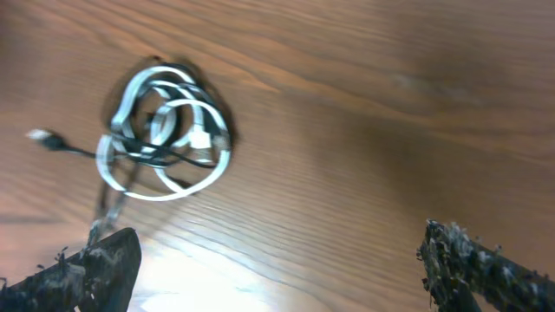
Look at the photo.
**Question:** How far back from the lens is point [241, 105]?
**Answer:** 270 mm

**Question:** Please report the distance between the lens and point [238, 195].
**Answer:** 259 mm

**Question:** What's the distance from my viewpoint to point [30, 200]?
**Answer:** 274 mm

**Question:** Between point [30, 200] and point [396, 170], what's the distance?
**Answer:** 351 mm

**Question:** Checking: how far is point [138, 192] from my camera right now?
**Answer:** 266 mm

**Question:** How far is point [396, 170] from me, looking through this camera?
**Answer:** 251 mm

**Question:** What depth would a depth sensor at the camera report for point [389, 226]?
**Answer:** 245 mm

